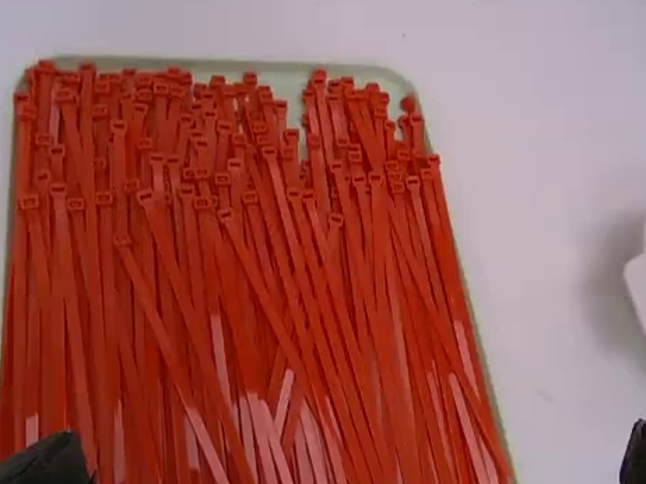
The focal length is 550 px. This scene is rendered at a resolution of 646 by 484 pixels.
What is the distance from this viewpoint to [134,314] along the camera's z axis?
0.291 metres

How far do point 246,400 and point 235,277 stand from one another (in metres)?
0.068

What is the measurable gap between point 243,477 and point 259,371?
0.054m

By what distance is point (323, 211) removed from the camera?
342mm

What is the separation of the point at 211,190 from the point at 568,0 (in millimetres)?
394

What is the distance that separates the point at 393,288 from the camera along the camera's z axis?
1.076 ft

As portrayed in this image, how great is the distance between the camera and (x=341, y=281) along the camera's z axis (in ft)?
1.079

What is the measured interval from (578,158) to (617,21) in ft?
0.602

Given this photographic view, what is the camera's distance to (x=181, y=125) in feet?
1.148

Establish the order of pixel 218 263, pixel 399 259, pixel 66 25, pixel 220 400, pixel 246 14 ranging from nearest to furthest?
pixel 220 400 < pixel 218 263 < pixel 399 259 < pixel 66 25 < pixel 246 14

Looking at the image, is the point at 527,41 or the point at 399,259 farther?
the point at 527,41

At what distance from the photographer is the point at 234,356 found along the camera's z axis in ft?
0.964

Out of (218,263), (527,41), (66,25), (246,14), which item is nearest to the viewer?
(218,263)

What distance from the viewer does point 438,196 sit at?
359 mm

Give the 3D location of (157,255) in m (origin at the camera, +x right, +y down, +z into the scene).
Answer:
(-0.091, 0.008, 0.307)

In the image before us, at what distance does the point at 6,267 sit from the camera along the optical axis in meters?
0.293

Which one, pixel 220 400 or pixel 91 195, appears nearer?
pixel 220 400

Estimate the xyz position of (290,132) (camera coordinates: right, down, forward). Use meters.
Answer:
(-0.021, -0.072, 0.363)

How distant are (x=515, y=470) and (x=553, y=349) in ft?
0.276

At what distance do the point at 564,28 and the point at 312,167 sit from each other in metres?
0.296

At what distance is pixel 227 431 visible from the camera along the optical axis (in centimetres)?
27.4

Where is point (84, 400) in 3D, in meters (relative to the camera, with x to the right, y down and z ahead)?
(-0.116, 0.077, 0.268)

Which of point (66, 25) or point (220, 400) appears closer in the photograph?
point (220, 400)
